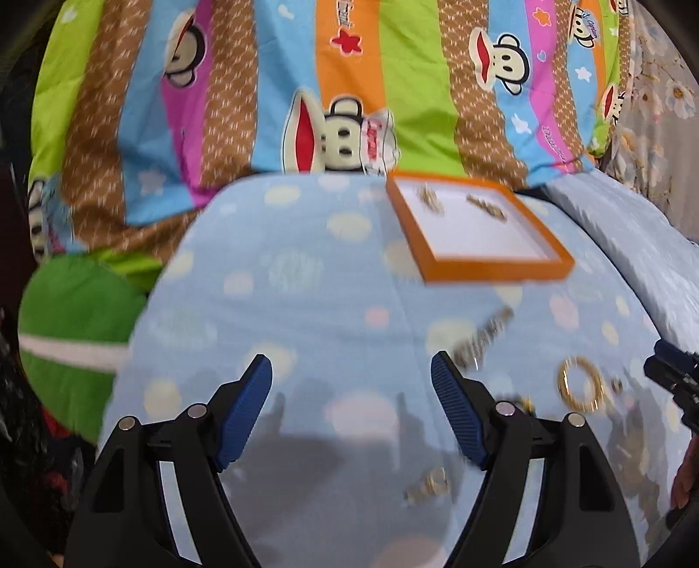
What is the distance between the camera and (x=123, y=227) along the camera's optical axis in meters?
0.345

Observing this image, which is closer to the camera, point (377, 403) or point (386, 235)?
point (377, 403)

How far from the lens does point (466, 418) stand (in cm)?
7.5

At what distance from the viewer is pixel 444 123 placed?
0.441m

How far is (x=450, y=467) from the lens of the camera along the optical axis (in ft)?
0.435

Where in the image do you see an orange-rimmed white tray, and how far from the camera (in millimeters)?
[498,267], 231 millimeters

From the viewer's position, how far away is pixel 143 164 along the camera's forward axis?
13.42 inches

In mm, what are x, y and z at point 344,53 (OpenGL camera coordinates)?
(-10, 425, -361)

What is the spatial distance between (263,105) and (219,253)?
0.316 meters

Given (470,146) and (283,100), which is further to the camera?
(470,146)

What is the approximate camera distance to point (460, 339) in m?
0.201

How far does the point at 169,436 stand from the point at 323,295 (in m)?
0.176

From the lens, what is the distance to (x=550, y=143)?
1.602 feet

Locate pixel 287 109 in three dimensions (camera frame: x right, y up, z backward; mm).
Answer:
(-108, 305, -390)

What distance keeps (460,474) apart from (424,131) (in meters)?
0.532

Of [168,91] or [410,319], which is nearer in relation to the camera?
[410,319]

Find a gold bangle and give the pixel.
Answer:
(580, 389)

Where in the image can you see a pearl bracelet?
(431, 200)

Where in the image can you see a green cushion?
(74, 327)

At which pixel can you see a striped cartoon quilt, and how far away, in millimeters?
(349,87), 392 millimeters

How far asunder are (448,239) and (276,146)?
327 mm

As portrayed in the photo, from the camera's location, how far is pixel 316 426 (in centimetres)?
15.2

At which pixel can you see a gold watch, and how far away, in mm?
(486, 206), 359 mm
